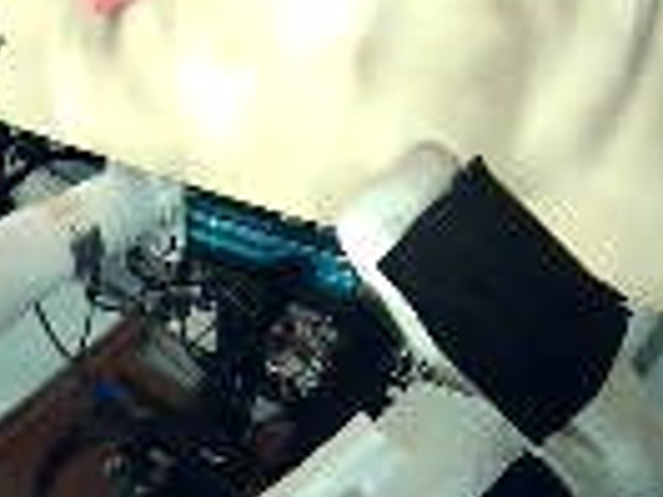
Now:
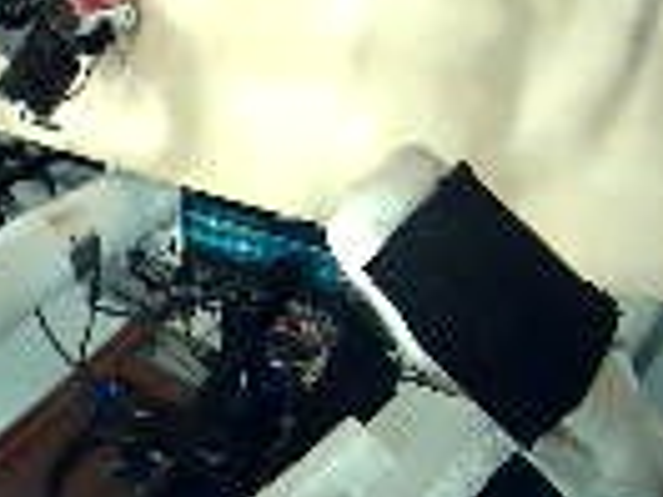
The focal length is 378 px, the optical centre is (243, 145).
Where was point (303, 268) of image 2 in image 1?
[302, 270]
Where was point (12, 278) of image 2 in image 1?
[11, 271]
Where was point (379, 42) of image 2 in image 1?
[386, 46]
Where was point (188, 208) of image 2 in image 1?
[190, 206]
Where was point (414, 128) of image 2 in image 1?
[414, 133]
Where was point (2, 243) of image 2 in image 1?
[1, 234]
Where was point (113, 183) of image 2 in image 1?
[114, 178]
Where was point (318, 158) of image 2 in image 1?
[322, 159]
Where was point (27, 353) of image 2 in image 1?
[25, 348]
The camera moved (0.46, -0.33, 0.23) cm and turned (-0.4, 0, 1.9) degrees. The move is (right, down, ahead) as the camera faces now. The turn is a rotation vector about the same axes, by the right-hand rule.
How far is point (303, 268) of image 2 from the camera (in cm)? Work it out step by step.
Same point in image 1: (302, 270)
Lens distortion: small
Without the rotation = (302, 270) rotated by (0.4, 0, -1.9) degrees = (306, 265)
Parallax in x = 306 − 303 = 3 px, too small to triangulate
Depth by eye ≈ 43.1 cm
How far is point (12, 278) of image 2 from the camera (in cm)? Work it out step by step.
Same point in image 1: (11, 271)
Lens distortion: too large to triangulate
Depth by eye ≈ 31.0 cm
